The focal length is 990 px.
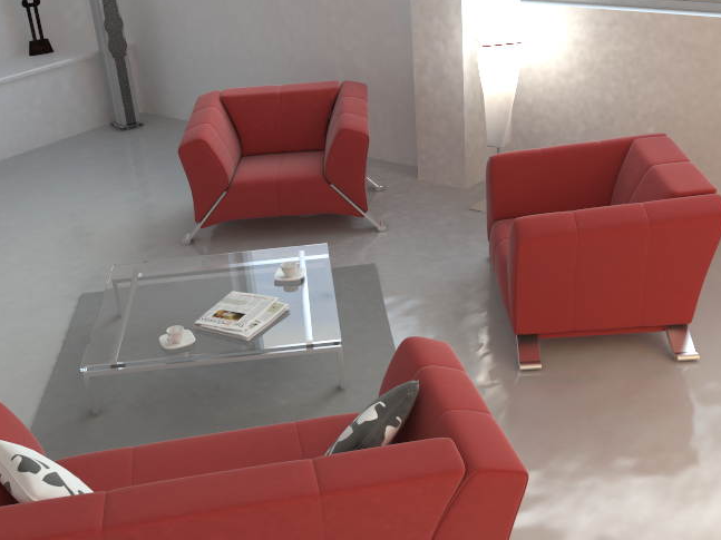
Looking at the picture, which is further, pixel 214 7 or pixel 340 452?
pixel 214 7

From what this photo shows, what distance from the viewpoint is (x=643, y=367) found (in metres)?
4.53

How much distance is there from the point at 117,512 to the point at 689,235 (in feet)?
9.22

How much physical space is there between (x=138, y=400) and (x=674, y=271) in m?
2.51

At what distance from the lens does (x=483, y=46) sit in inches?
231

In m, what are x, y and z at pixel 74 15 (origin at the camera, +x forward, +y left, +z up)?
(9.00, 2.59, 2.31)

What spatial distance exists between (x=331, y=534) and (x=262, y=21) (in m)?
5.61

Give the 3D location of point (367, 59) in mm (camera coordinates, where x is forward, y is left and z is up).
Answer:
(7125, -46, 1497)

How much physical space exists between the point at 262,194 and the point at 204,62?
2678mm

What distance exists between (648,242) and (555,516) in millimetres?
1373

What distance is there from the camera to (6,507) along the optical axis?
272 cm

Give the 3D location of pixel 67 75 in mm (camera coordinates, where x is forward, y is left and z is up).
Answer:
(8393, 2482, 1648)

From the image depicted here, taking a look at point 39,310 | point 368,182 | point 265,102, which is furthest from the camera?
point 368,182

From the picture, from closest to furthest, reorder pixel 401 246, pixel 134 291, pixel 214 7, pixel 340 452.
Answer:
pixel 340 452 < pixel 134 291 < pixel 401 246 < pixel 214 7

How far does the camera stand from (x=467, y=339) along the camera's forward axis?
16.0 ft

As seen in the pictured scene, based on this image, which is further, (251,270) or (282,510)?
(251,270)

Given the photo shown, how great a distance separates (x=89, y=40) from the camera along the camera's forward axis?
8.93m

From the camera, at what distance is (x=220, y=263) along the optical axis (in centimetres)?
520

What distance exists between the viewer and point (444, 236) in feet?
19.8

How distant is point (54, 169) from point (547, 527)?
5477mm

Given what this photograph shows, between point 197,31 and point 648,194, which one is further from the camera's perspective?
point 197,31

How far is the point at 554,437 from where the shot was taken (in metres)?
4.09

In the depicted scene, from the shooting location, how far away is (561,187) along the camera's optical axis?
5.20 m
